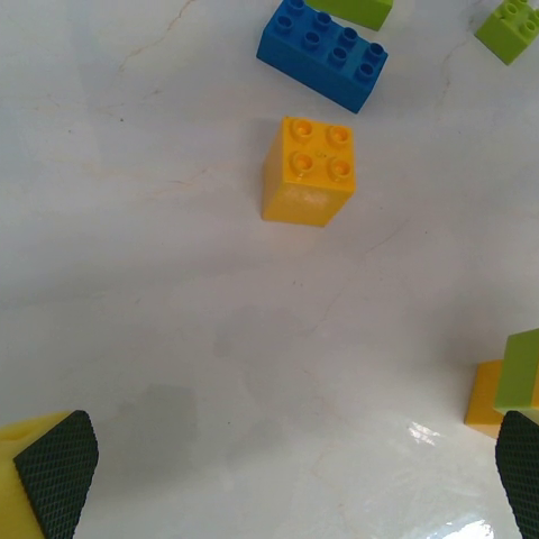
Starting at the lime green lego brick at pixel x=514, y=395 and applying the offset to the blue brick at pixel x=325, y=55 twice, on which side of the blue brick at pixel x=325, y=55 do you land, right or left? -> left
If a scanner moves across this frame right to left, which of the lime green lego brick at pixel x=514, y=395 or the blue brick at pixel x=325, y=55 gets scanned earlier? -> the lime green lego brick
